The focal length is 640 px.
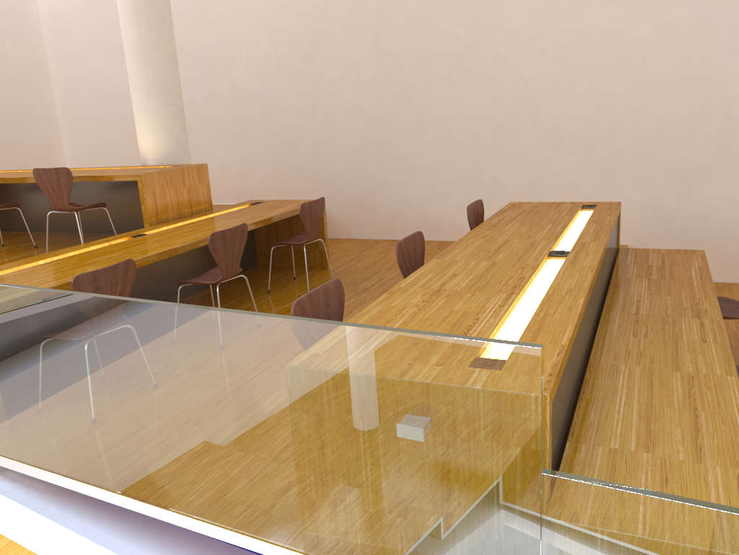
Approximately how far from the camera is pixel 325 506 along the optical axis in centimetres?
189

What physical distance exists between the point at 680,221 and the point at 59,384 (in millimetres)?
5075

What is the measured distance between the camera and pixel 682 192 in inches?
216

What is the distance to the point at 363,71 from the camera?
6.37 m

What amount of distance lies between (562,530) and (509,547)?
0.51 feet

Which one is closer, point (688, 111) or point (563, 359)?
point (563, 359)

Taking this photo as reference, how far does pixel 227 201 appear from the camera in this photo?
7436 mm

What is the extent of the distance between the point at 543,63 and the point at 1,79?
6110 mm

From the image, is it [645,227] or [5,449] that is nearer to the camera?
[5,449]

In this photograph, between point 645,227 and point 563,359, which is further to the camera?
point 645,227

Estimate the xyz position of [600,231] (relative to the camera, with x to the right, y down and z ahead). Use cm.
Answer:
(125, -25, 347)

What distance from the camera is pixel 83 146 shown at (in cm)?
812

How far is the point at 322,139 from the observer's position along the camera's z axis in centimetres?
674

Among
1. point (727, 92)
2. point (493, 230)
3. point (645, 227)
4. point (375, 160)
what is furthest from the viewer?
point (375, 160)

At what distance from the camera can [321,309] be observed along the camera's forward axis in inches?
93.8

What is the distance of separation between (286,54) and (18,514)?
5216mm

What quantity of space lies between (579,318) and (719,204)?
3.99 m

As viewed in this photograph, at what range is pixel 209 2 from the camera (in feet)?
22.5

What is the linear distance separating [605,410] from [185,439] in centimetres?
141

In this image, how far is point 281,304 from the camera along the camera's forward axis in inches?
183

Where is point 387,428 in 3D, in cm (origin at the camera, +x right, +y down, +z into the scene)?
(5, 40, 171)

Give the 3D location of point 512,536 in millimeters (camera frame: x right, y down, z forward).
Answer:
(359, 651, 1611)

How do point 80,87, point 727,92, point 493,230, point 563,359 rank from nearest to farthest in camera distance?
point 563,359 < point 493,230 < point 727,92 < point 80,87
